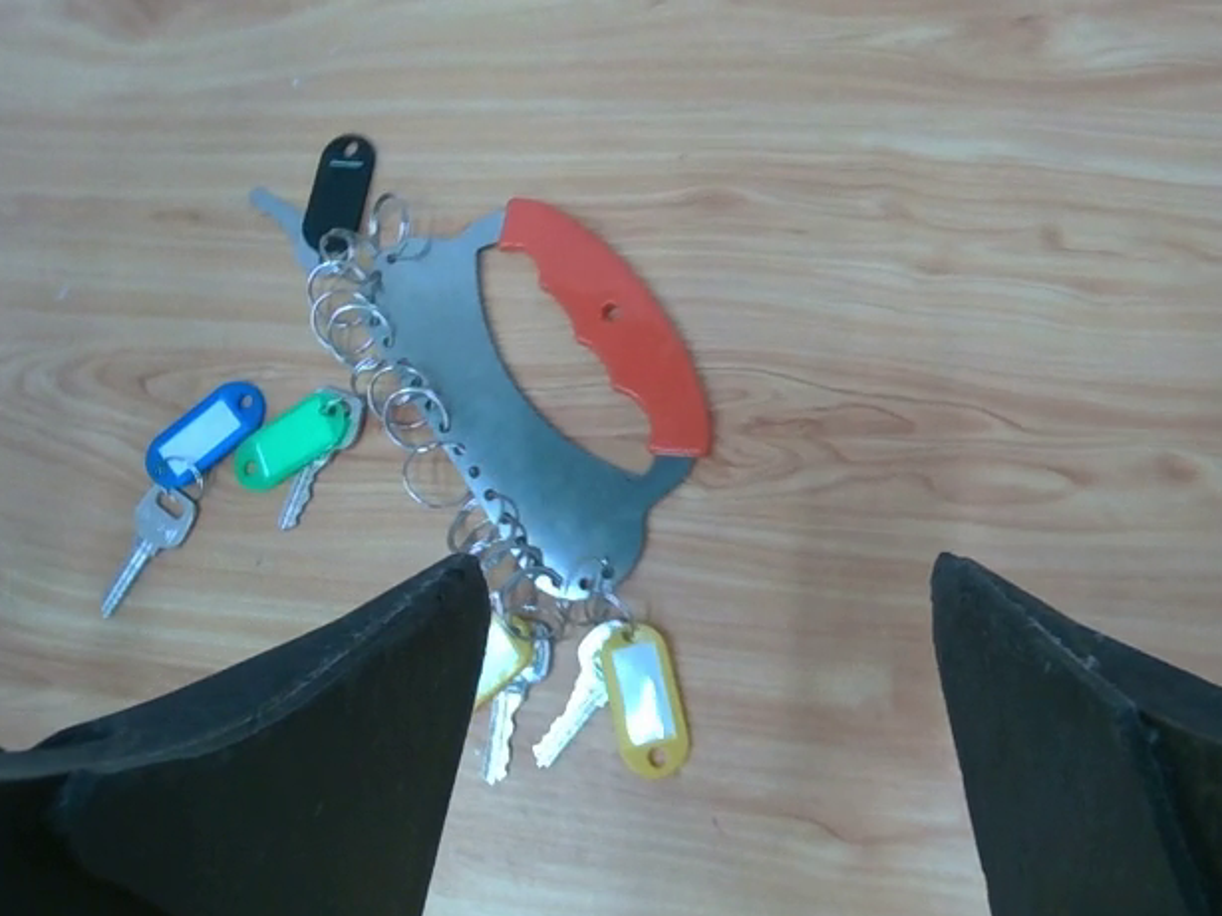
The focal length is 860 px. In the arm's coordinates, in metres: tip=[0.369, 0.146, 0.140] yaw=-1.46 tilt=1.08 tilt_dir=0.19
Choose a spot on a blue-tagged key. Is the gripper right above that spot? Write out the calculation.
Blue-tagged key: pixel (201, 438)
Spot straight below the gripper: (759, 606)
Offset right in the image ≈ -0.204 m
Offset up in the image ≈ 0.062 m
Image right, in the arm's axes = (cos(yaw), sin(yaw)) = (cos(-1.46), sin(-1.46)) = (0.111, -0.994)
Image up, in the arm's axes = (-sin(yaw), cos(yaw)) = (0.994, 0.111)
Move = offset right * image right + offset up * image up = -0.204 * (0.111, -0.994) + 0.062 * (0.994, 0.111) = (0.039, 0.210) m
New position = tip + move = (0.369, 0.146) + (0.039, 0.210) = (0.408, 0.356) m
Distance to move = sqrt(0.039^2 + 0.210^2) = 0.214 m
Lined up (within 0.02 m)? 0.214 >= 0.02, so no
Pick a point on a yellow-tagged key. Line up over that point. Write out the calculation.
Yellow-tagged key: pixel (646, 704)
Spot straight below the gripper: (759, 606)
Offset right in the image ≈ -0.037 m
Offset up in the image ≈ -0.031 m
Image right, in the arm's axes = (cos(yaw), sin(yaw)) = (cos(-1.46), sin(-1.46)) = (0.111, -0.994)
Image up, in the arm's axes = (-sin(yaw), cos(yaw)) = (0.994, 0.111)
Move = offset right * image right + offset up * image up = -0.037 * (0.111, -0.994) + (-0.031) * (0.994, 0.111) = (-0.035, 0.033) m
New position = tip + move = (0.369, 0.146) + (-0.035, 0.033) = (0.334, 0.179) m
Distance to move = sqrt((-0.035)^2 + 0.033^2) = 0.048 m
Lined up to begin with (within 0.02 m)? 0.048 >= 0.02, so no
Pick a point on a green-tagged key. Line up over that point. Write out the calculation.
Green-tagged key: pixel (306, 436)
Spot straight below the gripper: (759, 606)
Offset right in the image ≈ -0.161 m
Offset up in the image ≈ 0.061 m
Image right, in the arm's axes = (cos(yaw), sin(yaw)) = (cos(-1.46), sin(-1.46)) = (0.111, -0.994)
Image up, in the arm's axes = (-sin(yaw), cos(yaw)) = (0.994, 0.111)
Move = offset right * image right + offset up * image up = -0.161 * (0.111, -0.994) + 0.061 * (0.994, 0.111) = (0.043, 0.167) m
New position = tip + move = (0.369, 0.146) + (0.043, 0.167) = (0.412, 0.313) m
Distance to move = sqrt(0.043^2 + 0.167^2) = 0.172 m
Lined up to begin with (within 0.02 m)? 0.172 >= 0.02, so no
